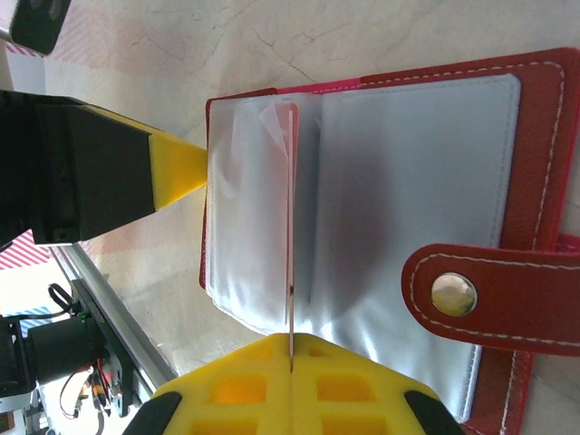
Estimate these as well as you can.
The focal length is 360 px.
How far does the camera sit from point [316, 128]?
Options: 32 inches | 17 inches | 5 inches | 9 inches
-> 5 inches
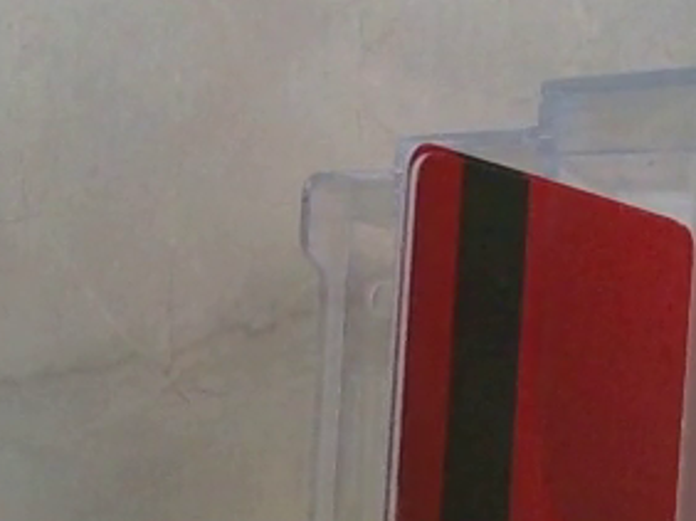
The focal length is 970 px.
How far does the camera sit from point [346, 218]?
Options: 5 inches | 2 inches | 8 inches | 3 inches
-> 8 inches
